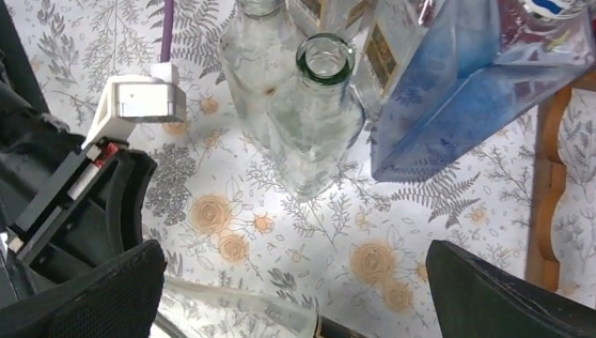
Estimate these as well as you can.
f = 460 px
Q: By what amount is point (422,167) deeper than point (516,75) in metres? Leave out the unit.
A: 0.186
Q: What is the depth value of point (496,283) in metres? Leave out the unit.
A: 0.102
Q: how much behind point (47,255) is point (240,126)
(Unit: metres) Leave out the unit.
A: 0.172
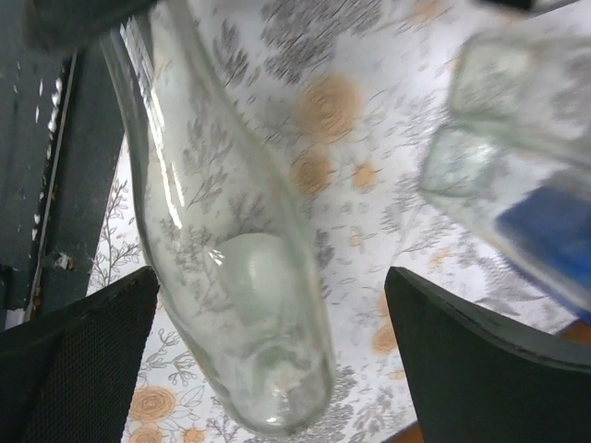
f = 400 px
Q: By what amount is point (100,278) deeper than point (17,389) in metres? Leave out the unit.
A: 0.186
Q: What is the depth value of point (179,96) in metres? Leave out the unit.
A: 0.218
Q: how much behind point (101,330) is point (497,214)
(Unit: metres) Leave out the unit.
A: 0.220
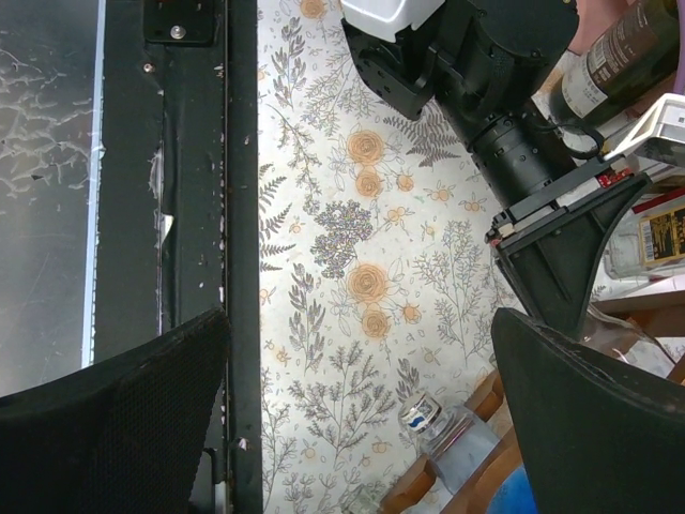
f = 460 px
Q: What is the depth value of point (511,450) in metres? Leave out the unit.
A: 0.323
